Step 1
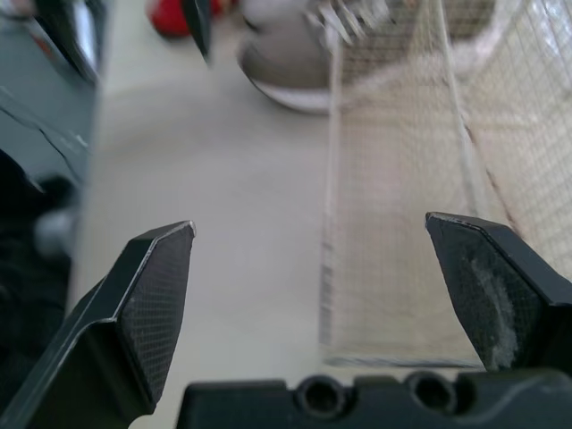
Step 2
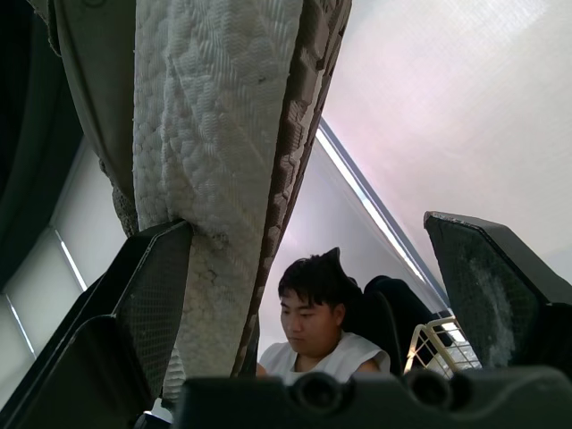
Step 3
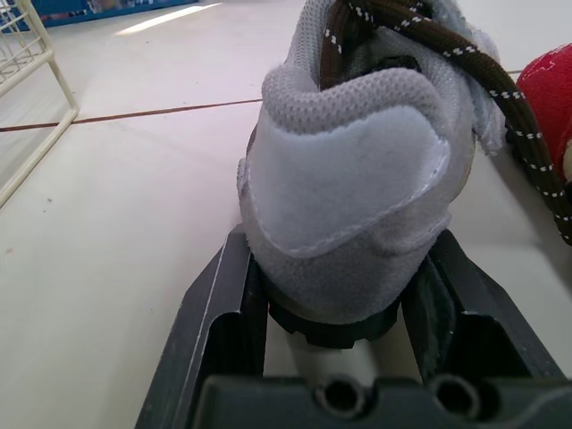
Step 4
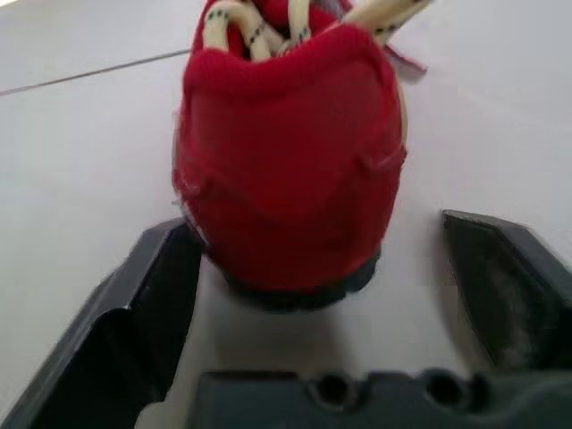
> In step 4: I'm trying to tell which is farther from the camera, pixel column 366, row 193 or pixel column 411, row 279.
Pixel column 411, row 279.
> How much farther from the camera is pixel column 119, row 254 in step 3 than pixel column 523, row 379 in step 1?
70 mm.
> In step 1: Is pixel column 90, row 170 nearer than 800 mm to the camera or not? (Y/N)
Y.
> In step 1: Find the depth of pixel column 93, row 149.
351 mm.
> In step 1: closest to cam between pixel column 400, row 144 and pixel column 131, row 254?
Pixel column 131, row 254.
